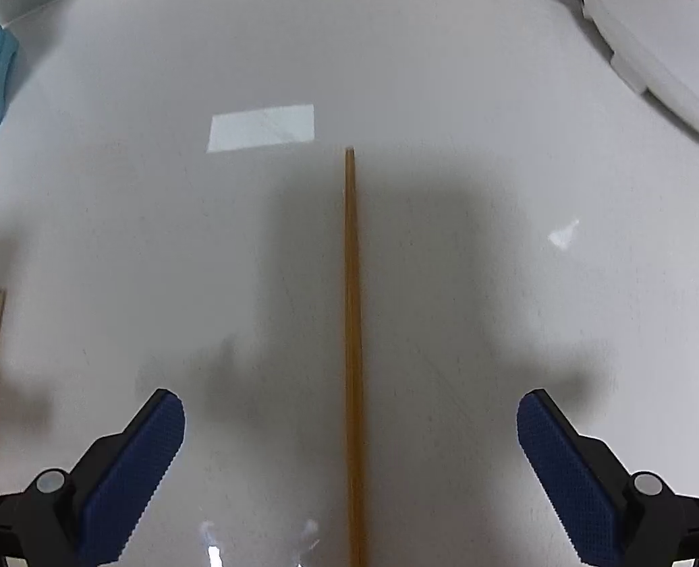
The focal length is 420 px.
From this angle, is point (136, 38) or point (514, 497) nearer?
point (514, 497)

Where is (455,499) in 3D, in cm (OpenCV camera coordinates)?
(4.1, 8.3, 14.1)

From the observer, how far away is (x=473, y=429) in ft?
0.491

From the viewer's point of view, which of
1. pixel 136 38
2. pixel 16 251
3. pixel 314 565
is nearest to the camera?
pixel 314 565

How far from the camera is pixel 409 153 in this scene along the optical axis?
0.622 ft

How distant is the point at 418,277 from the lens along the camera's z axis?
0.170 m

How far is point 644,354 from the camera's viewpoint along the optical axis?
157mm

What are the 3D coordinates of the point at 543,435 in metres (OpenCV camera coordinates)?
(0.048, 0.038, 0.091)

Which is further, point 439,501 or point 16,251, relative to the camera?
point 16,251

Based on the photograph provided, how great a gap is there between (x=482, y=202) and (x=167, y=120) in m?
0.169

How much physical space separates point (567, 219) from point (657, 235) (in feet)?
0.198

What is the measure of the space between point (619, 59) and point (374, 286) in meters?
0.232

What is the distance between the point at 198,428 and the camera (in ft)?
0.491

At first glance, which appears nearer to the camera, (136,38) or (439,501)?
(439,501)

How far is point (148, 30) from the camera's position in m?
0.229

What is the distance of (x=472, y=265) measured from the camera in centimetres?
17.1

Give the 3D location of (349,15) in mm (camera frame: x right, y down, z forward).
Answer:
(0, -172, 227)

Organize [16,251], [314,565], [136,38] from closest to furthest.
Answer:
[314,565], [16,251], [136,38]

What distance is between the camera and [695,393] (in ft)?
0.490

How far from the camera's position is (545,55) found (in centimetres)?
21.8

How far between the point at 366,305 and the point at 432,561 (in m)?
0.107

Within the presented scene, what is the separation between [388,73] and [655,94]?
179mm

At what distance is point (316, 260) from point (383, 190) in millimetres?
45
